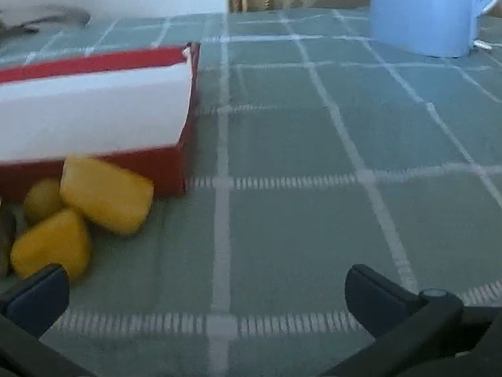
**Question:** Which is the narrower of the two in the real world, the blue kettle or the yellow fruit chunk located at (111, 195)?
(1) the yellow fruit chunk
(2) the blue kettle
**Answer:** 1

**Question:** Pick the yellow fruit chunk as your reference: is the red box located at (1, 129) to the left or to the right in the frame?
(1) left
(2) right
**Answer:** 1

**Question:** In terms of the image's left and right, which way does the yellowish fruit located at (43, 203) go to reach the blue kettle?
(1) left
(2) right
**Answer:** 2

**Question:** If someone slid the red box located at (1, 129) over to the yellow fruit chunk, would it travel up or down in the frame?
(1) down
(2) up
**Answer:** 1

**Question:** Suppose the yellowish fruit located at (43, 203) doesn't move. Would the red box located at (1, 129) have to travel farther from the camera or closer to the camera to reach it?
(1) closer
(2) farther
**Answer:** 1

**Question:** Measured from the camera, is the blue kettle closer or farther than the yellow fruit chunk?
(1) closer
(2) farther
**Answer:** 2

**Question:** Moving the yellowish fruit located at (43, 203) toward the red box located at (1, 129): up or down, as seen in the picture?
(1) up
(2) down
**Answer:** 1

